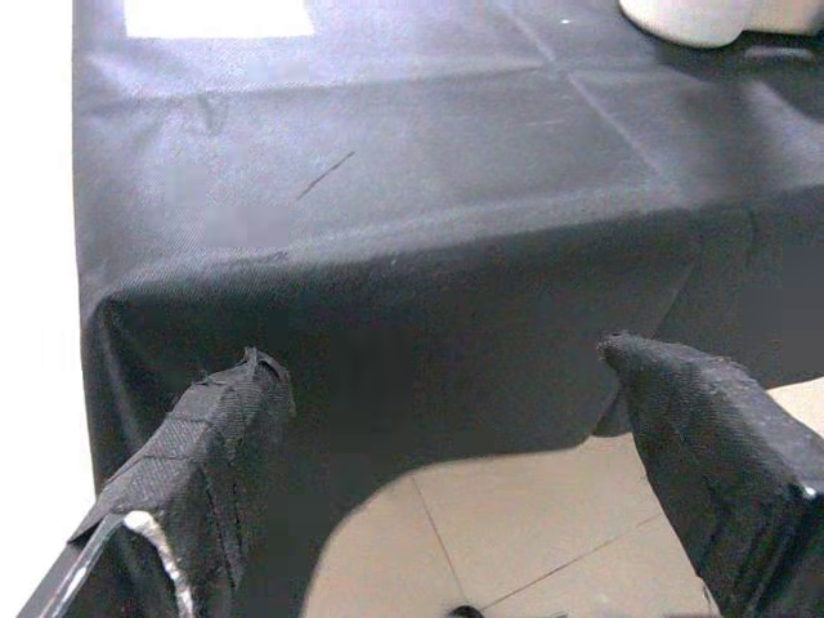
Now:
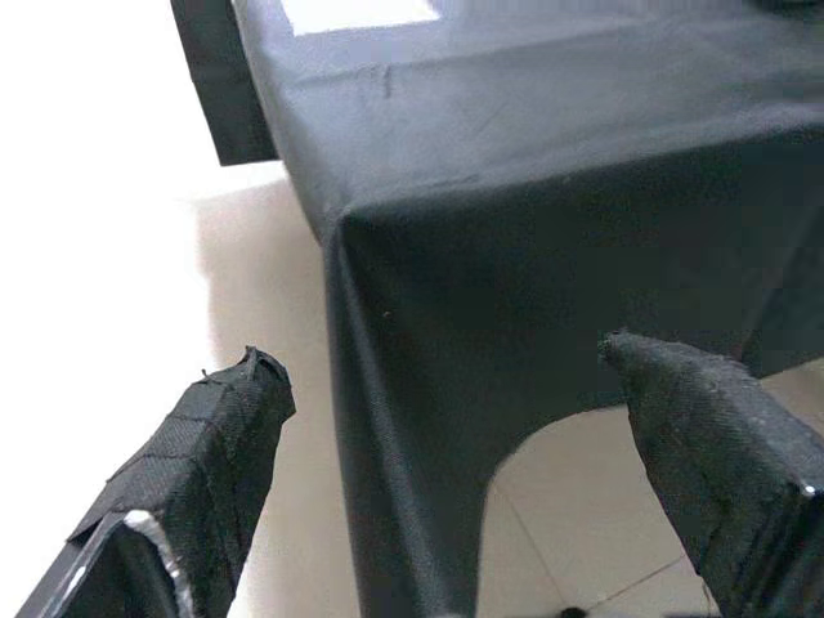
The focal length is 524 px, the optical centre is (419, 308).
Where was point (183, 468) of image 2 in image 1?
on the gripper
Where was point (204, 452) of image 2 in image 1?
on the gripper
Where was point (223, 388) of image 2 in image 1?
on the gripper
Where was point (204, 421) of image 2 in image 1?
on the gripper
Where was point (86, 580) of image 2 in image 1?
on the gripper
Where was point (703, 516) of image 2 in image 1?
on the gripper
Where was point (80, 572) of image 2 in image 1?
on the gripper
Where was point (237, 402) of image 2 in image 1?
on the gripper
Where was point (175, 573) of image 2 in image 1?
on the gripper
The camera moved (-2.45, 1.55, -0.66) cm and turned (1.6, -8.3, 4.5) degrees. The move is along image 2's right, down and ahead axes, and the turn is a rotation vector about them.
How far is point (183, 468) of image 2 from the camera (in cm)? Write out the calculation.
In image 1: it moves with the camera, so can't triangulate
Depth ~ 6.5 cm
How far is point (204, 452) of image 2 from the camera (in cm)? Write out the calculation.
In image 1: it moves with the camera, so can't triangulate
Depth ~ 6.9 cm
